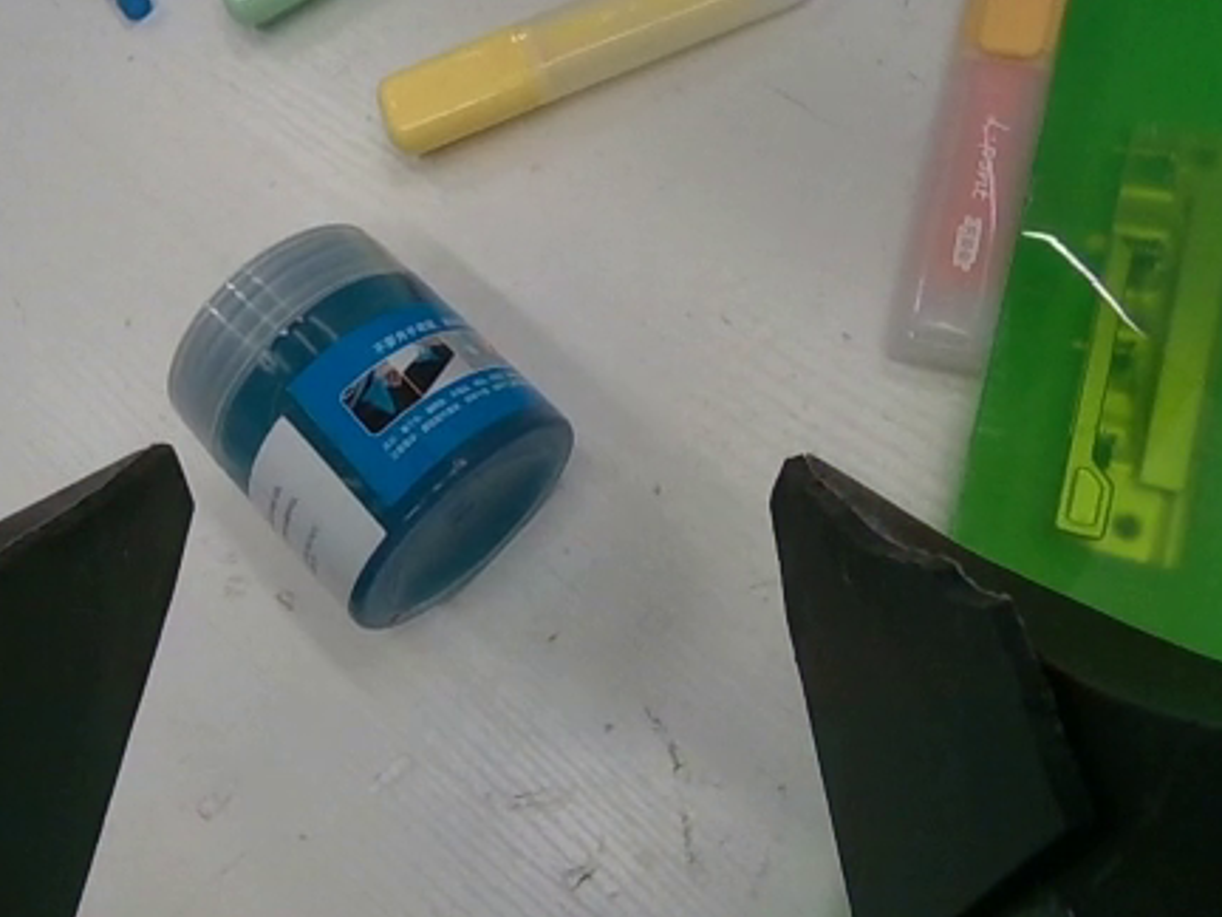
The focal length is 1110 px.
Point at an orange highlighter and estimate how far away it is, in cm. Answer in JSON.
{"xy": [960, 256], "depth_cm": 25.2}
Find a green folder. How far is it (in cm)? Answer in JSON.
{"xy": [1197, 448], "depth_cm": 23.5}
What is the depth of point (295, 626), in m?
0.286
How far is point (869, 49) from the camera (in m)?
0.283
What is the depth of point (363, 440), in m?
0.224
